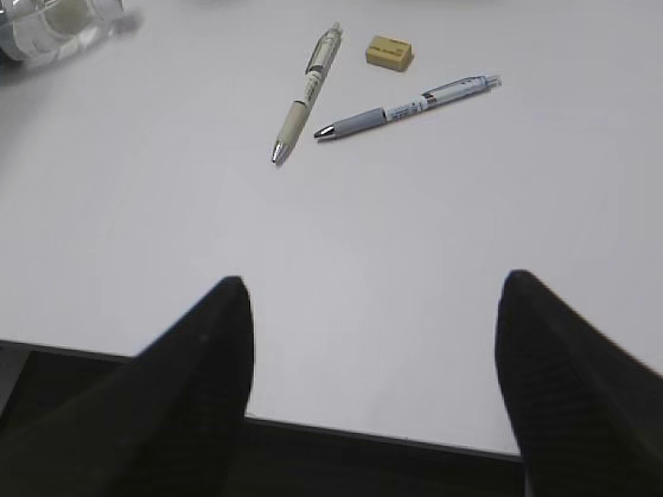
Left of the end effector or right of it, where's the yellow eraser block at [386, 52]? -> Right.
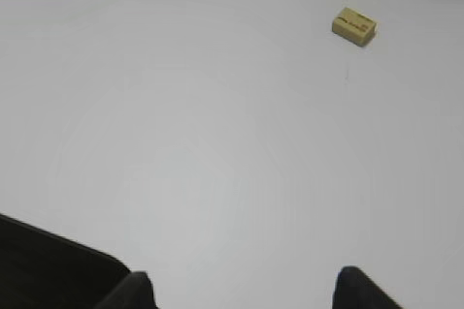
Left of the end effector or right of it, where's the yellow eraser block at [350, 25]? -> Right.
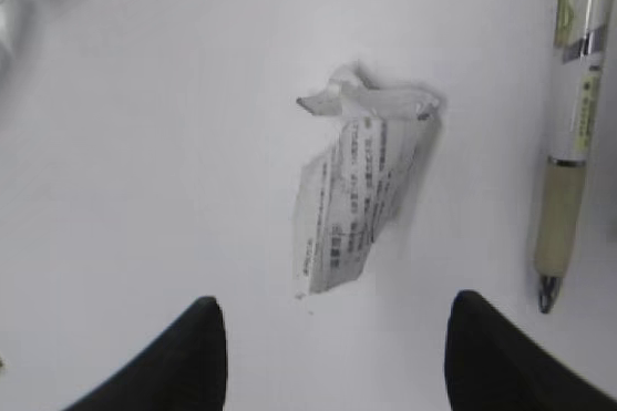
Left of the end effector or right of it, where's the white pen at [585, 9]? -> Right.
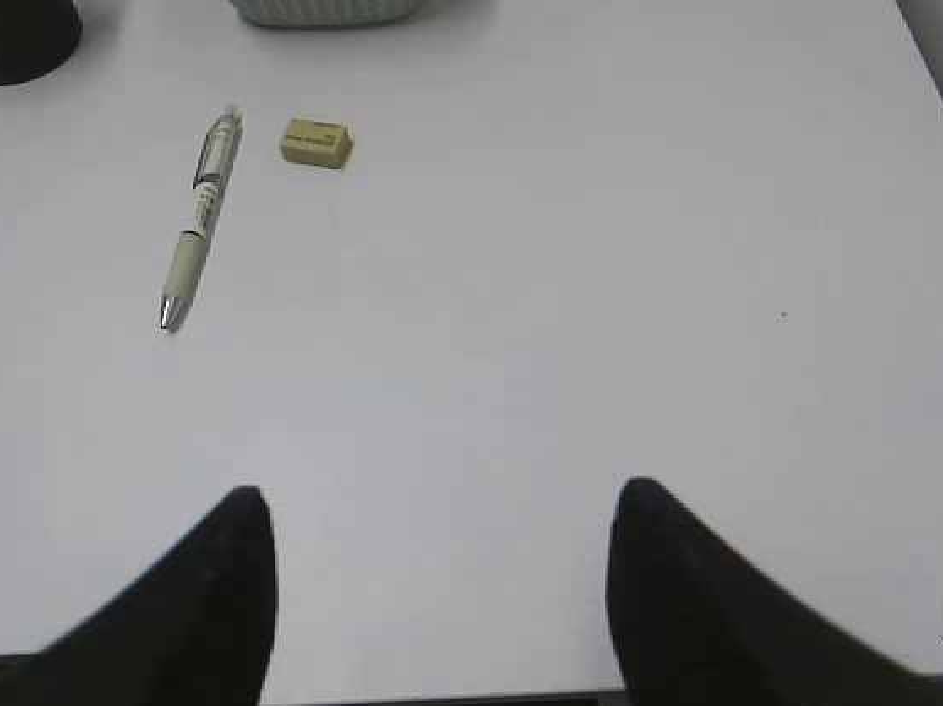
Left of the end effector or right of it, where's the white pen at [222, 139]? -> Left.
